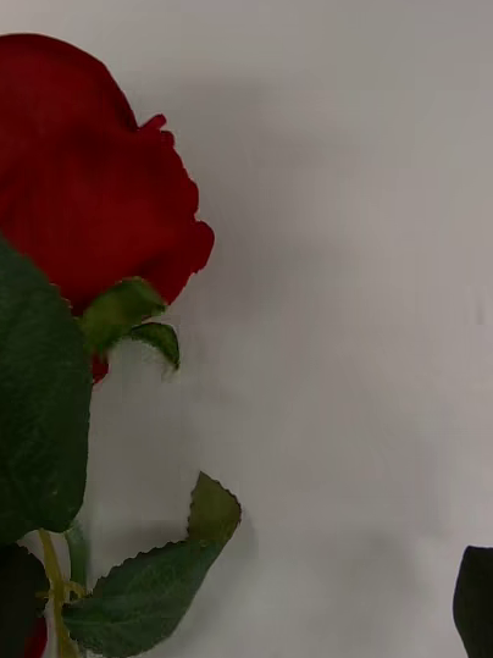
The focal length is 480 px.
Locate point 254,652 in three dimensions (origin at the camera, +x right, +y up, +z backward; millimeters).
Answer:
(2, -95, -141)

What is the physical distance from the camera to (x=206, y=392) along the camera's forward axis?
151 millimetres

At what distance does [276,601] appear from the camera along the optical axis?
0.142m

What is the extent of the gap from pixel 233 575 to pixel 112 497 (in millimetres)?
44

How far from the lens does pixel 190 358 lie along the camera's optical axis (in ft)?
0.502

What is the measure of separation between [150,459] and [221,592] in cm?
4.5

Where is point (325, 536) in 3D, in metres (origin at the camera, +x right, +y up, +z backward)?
(0.023, -0.061, -0.142)

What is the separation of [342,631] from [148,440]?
0.080 metres

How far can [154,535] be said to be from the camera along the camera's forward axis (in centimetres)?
14.8

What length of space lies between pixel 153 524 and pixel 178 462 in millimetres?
21

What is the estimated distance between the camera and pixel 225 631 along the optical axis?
5.60 inches

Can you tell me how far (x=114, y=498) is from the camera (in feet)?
0.495

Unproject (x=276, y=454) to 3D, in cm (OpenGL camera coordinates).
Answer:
(0.9, -3.8, -14.6)

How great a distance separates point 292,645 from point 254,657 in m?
0.012

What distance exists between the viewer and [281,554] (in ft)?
0.469

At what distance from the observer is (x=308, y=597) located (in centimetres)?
14.1

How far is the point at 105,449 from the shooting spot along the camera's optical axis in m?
0.153
